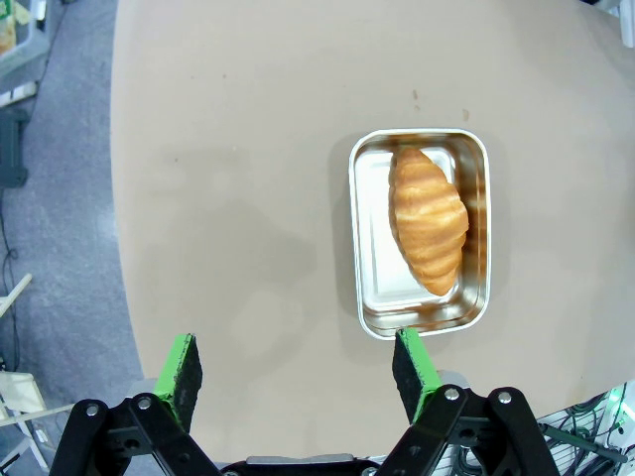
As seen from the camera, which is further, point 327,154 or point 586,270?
point 586,270

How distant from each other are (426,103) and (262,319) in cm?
28.0

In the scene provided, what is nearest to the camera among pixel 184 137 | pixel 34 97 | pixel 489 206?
pixel 489 206

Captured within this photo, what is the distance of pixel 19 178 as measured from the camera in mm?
1159

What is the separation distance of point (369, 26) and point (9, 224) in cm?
172.4

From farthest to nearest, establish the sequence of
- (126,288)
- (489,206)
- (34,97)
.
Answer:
(34,97), (126,288), (489,206)

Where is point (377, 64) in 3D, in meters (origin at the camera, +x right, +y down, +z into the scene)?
(0.067, -0.180, 0.324)

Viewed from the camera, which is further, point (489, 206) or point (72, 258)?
point (72, 258)

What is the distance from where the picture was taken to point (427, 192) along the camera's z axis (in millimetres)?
304

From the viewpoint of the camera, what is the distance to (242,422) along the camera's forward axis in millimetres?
399

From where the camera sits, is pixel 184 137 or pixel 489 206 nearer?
pixel 489 206

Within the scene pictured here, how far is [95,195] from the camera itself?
1245 millimetres

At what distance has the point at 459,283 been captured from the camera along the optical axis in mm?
361

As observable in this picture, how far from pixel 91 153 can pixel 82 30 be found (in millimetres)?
560

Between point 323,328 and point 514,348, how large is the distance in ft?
0.795

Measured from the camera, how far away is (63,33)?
1.097m

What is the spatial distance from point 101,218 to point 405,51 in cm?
131.4

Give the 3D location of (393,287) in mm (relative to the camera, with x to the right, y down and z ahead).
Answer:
(87, 43, 365)

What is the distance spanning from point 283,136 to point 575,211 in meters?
0.355

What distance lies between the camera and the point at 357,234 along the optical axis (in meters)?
0.345

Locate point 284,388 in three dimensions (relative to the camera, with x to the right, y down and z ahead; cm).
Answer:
(-2.9, 16.3, 38.9)

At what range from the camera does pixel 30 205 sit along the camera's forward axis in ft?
4.063

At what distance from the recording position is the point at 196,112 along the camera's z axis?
0.331 metres
